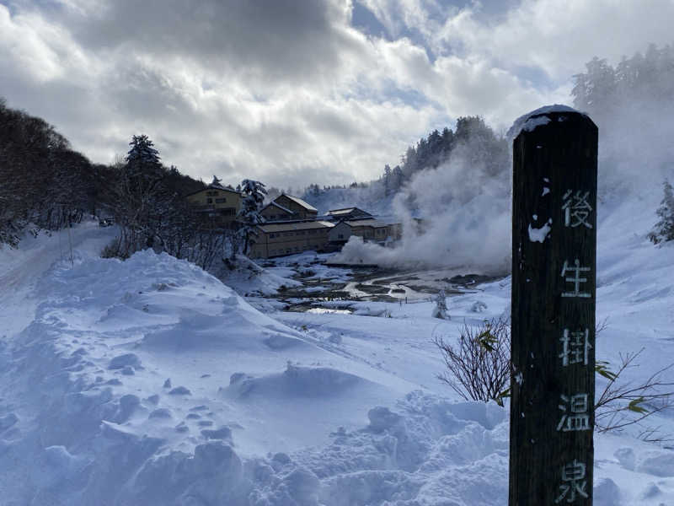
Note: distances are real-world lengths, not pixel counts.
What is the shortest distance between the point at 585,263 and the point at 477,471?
6.69 feet

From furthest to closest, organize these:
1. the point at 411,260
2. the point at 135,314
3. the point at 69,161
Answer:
the point at 411,260 > the point at 69,161 > the point at 135,314

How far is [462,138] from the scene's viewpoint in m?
71.1

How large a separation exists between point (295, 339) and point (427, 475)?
12.1 feet

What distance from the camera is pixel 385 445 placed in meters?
3.36

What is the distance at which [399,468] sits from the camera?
3.21 metres

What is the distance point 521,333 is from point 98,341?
638 cm

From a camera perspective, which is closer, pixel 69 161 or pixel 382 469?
pixel 382 469

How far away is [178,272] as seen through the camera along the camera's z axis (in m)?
11.3

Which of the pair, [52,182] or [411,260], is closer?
[52,182]

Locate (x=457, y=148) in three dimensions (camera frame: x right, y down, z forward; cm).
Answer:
(2209, -1914, 7156)

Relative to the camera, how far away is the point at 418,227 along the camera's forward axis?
181ft

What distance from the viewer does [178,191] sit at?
122 feet

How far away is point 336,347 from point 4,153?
23099 millimetres

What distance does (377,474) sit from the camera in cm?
303

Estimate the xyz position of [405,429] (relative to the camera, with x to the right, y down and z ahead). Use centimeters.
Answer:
(63, 162, 358)

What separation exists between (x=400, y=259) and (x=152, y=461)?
43.7m

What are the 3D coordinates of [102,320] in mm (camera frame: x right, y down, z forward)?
(-4588, 1310, 7605)

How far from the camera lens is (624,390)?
8383 millimetres

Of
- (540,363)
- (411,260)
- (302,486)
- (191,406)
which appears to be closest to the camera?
(540,363)

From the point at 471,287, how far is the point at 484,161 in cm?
3836

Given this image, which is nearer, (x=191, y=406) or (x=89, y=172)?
(x=191, y=406)

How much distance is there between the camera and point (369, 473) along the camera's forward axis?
302 centimetres
